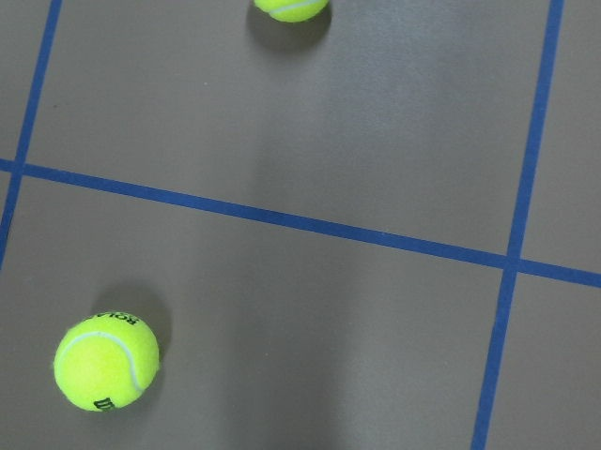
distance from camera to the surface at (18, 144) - 36.5 cm.
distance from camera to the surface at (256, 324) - 33.8 cm.
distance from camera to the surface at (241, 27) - 35.1 cm.
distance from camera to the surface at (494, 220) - 32.4 cm.
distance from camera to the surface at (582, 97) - 32.2 cm.
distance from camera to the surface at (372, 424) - 32.7 cm.
